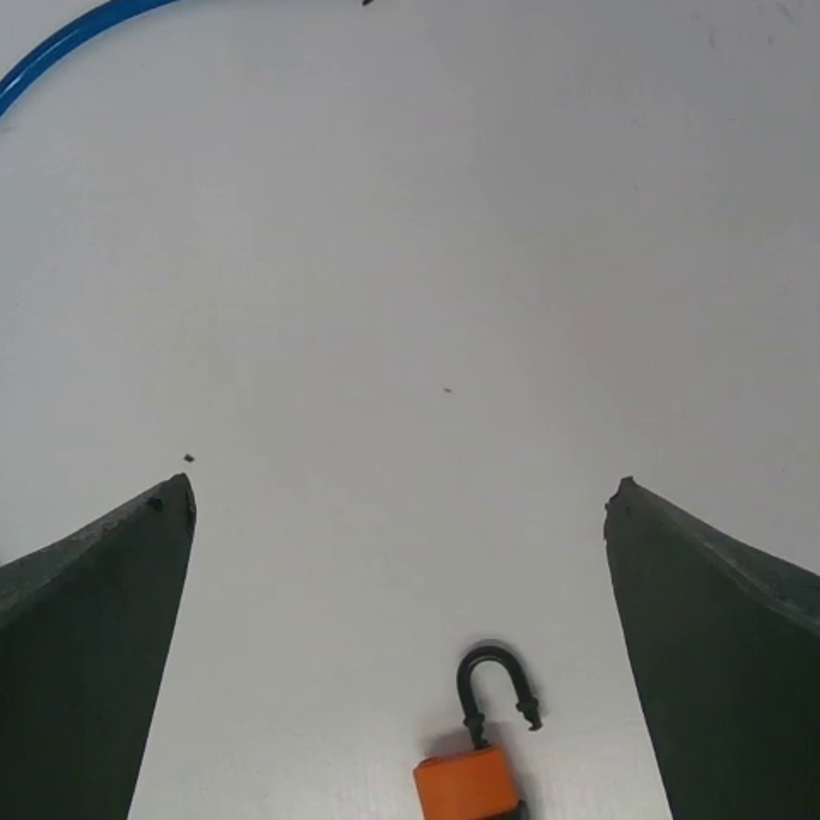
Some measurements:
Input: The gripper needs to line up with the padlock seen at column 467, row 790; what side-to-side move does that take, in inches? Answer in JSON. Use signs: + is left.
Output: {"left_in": -1.1}
